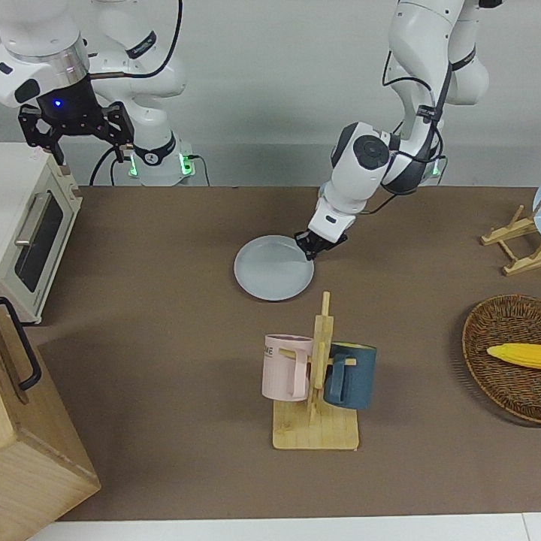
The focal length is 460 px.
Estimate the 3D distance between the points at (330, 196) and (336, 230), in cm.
6.6
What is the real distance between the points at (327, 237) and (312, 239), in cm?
11.8
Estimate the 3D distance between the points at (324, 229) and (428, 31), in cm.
39.2
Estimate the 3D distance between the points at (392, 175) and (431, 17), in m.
0.28
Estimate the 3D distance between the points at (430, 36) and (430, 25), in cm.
1.8
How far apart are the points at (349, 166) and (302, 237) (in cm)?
23.5
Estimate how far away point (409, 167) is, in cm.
88.4
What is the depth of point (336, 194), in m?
0.87
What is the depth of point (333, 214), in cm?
90.0
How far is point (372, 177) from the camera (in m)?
0.81
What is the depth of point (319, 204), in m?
0.91
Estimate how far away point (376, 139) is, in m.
0.82
